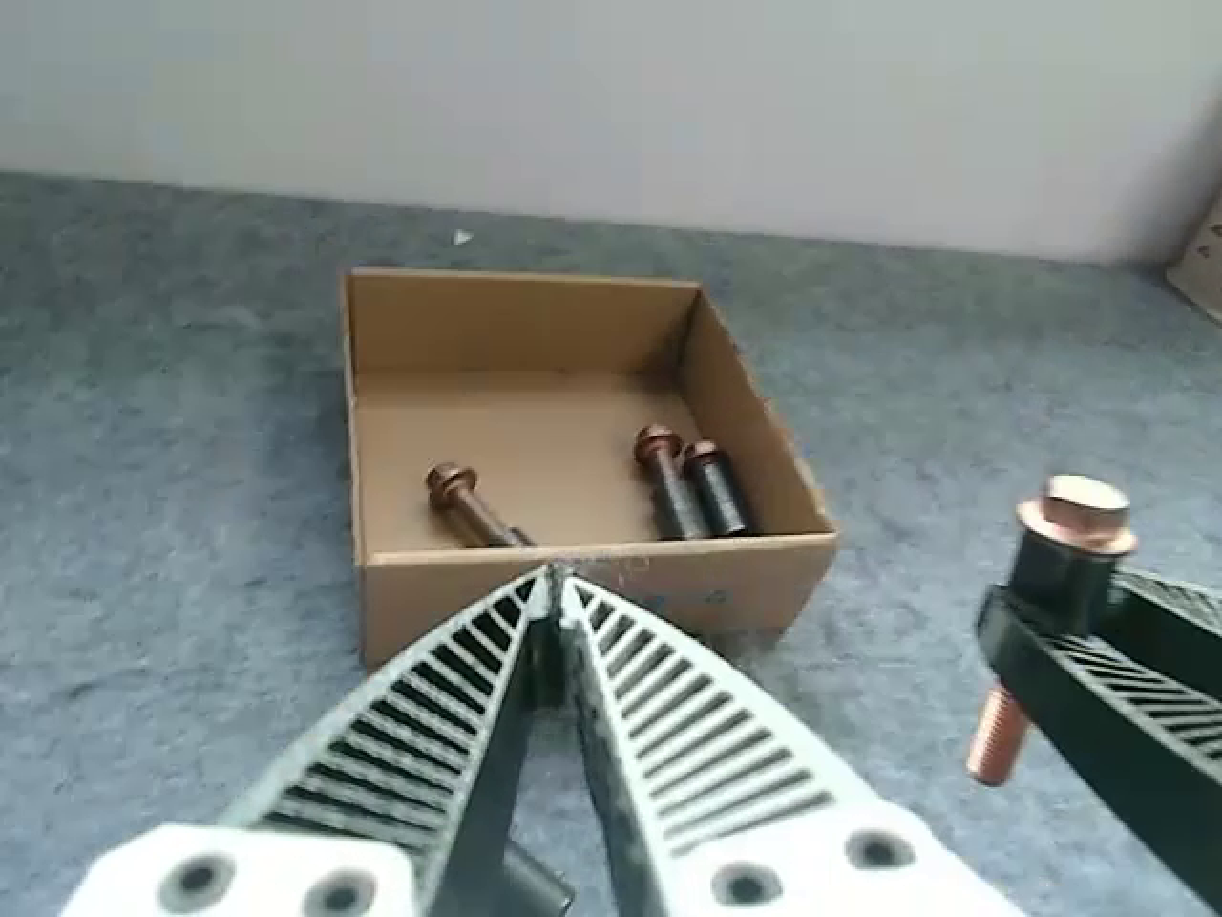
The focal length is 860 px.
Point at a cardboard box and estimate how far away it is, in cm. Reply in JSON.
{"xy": [520, 377], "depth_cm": 39.4}
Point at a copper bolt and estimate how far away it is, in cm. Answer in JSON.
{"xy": [1079, 514], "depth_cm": 16.4}
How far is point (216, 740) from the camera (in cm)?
25.3
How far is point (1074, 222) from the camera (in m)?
0.579
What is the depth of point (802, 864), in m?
0.074
